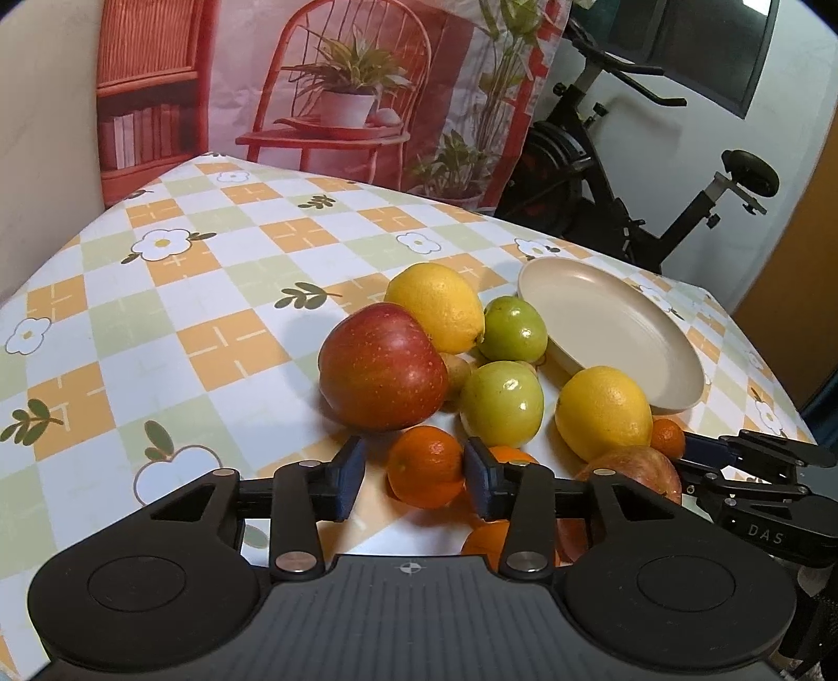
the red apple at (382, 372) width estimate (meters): 0.055
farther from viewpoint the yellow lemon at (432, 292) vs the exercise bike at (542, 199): exercise bike
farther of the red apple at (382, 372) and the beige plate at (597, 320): beige plate
